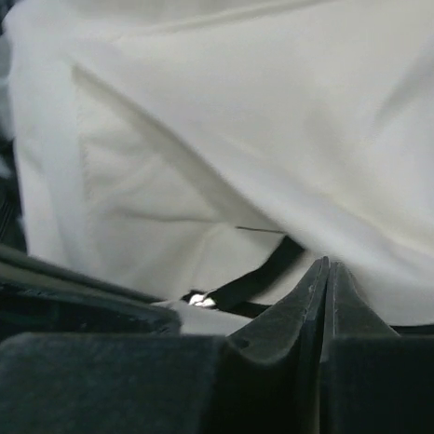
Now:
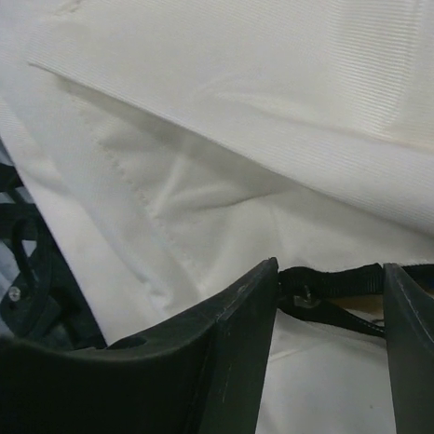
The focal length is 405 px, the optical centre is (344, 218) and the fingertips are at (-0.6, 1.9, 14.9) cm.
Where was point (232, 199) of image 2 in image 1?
[171, 216]
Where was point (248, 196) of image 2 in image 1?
[186, 217]
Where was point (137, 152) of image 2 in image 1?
[108, 150]
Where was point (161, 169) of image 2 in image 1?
[120, 173]
